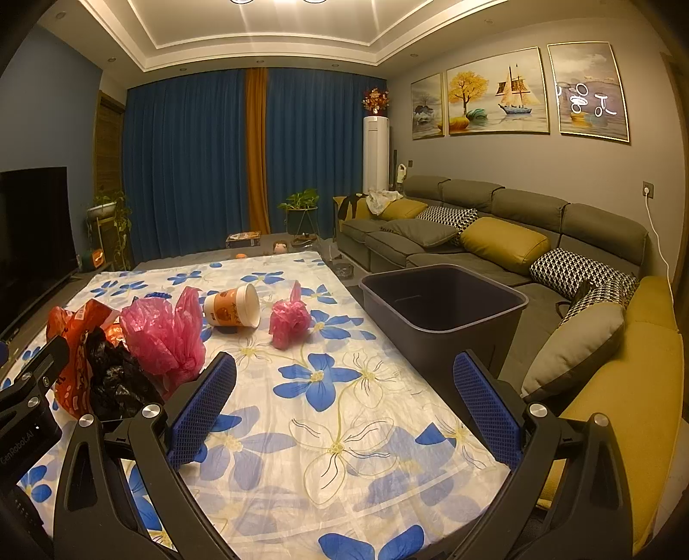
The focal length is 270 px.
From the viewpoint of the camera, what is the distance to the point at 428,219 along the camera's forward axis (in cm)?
216.6

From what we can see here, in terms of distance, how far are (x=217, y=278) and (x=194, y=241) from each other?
9.654ft

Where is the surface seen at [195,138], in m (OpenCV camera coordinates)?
(-1.807, -1.758, 2.569)

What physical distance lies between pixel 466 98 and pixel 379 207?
1.499 meters

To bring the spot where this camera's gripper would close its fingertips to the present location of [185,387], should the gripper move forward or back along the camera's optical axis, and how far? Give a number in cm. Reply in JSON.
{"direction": "back", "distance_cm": 5.2}

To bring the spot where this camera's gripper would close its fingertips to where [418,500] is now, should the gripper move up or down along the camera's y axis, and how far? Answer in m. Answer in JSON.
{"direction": "down", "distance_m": 0.146}

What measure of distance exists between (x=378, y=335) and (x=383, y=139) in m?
3.280

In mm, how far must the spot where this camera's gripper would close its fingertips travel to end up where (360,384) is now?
195

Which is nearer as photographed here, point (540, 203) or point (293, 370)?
point (293, 370)

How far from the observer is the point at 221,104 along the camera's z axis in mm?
2511

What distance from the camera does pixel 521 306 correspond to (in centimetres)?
33.5

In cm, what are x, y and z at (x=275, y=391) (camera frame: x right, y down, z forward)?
(-7.9, 12.9, 28.9)

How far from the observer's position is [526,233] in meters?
1.359

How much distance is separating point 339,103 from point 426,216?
7.014 feet

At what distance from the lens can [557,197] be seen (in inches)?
52.91

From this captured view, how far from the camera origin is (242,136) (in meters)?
2.781

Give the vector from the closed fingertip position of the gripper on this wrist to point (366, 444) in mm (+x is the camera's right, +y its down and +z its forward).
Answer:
(22, 120, 93)

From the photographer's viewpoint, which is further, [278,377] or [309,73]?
[309,73]

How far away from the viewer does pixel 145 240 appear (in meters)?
2.748

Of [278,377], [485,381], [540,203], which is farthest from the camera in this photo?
[540,203]

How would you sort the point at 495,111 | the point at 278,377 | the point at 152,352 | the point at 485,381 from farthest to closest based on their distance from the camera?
the point at 495,111, the point at 278,377, the point at 152,352, the point at 485,381

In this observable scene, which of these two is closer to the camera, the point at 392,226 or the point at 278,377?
the point at 278,377

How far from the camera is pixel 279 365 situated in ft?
1.088

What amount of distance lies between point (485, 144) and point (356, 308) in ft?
7.385

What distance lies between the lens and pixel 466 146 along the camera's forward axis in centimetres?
210.6

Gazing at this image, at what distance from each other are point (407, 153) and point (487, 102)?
1.425 metres

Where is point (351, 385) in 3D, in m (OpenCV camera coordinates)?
(0.010, 0.123, 0.301)
